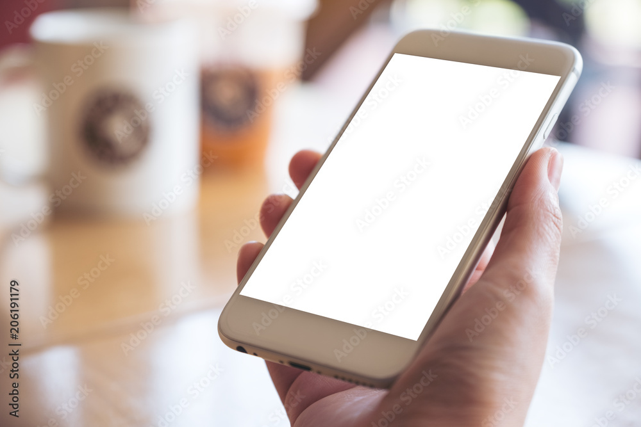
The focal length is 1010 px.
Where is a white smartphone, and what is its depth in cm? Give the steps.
Location: (400, 205)
Opposite edges: (283, 363), (526, 41)
Size in pixels = √((526 - 283)² + (363 - 41)²) = 403 px
Actual size ≈ 13.9 cm
Depth = focal length · actual size / size in pixels = 1010 · 13.9 / 403 = 34.8 cm
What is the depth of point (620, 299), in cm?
41.7
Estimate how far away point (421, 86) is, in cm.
37.2
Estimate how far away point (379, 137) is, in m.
0.368
